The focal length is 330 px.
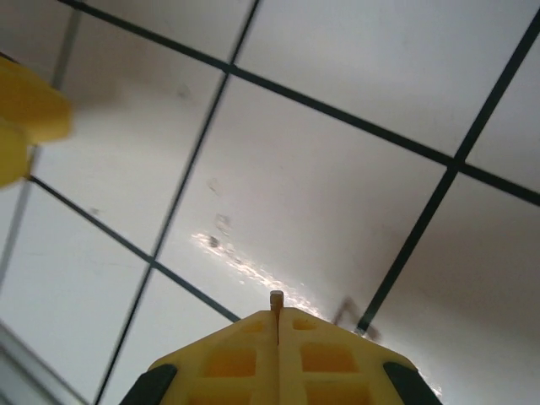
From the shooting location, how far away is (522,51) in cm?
10.8

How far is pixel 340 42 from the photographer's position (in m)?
0.129

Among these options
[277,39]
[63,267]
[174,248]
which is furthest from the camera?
[63,267]

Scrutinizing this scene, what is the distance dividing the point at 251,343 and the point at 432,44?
0.381 feet

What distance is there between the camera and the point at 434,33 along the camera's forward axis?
11.7 cm

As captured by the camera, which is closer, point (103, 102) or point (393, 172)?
point (393, 172)

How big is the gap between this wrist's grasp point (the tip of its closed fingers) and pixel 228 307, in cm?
6.5

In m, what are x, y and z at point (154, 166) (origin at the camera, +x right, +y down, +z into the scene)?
(-0.056, -0.019, 0.163)

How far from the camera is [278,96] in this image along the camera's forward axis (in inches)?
5.46

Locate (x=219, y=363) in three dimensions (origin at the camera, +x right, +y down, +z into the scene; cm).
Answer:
(-1.1, 3.3, 7.1)

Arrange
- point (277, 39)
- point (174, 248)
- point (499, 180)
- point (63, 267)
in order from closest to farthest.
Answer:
point (499, 180) < point (277, 39) < point (174, 248) < point (63, 267)

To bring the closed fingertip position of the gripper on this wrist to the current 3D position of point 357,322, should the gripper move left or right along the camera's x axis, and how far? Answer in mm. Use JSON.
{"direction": "right", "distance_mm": 33}

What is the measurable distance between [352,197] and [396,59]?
5.3cm

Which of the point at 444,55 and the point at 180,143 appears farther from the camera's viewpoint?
the point at 180,143

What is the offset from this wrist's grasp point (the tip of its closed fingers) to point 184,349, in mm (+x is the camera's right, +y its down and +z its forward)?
(-20, -4, -24)

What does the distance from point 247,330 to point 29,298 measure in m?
0.191

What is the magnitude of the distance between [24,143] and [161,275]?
92mm

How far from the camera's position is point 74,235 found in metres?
0.186

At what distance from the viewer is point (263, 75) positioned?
0.461 feet

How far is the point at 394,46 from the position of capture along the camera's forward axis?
0.122 metres

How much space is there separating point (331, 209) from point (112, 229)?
0.116m

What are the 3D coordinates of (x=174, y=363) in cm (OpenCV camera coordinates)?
(-1.9, 3.1, 6.4)

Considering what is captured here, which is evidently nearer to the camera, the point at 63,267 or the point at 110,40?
the point at 110,40

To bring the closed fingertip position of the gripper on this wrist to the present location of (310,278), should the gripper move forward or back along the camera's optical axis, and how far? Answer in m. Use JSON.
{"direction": "forward", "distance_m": 0.045}

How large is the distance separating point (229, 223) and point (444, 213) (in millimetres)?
87

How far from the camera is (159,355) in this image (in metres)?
0.169

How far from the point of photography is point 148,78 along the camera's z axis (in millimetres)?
162
